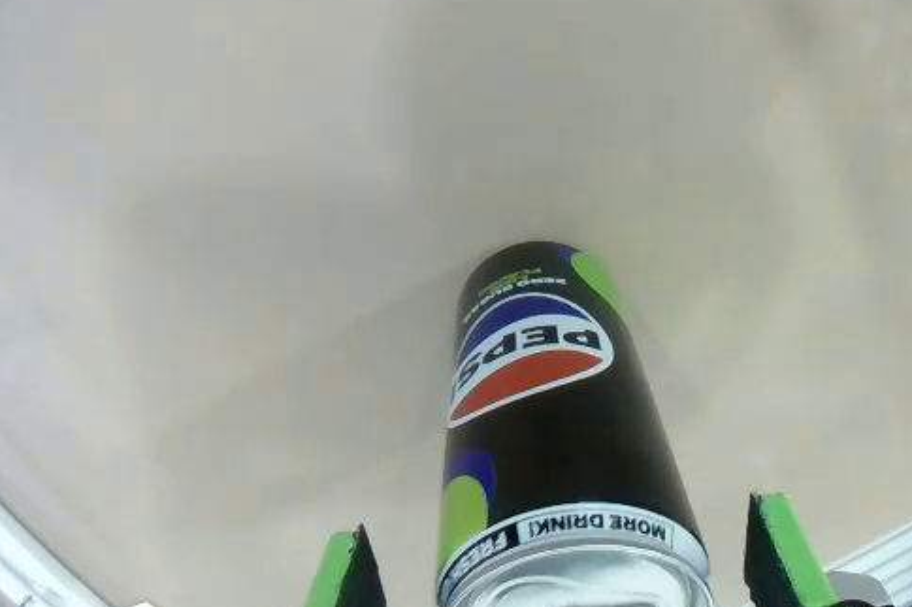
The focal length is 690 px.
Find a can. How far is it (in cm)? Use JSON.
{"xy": [571, 581], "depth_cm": 10.6}
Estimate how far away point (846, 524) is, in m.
0.306
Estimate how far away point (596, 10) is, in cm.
19.3
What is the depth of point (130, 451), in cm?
26.5
